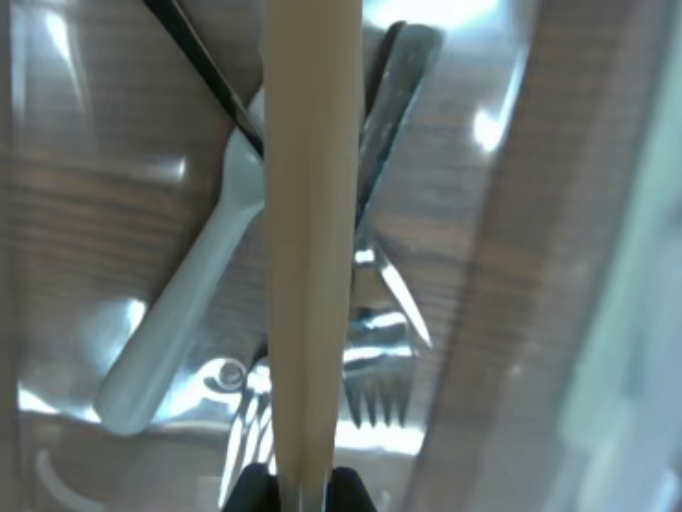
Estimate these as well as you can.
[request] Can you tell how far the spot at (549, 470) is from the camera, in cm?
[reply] 25.0 cm
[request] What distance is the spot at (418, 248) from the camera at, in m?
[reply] 0.216 m
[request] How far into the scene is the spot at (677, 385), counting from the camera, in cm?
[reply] 23.8 cm
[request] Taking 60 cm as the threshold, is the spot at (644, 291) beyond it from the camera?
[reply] no
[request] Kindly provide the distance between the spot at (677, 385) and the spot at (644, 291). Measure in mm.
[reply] 44 mm
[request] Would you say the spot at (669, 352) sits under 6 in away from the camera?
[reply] no
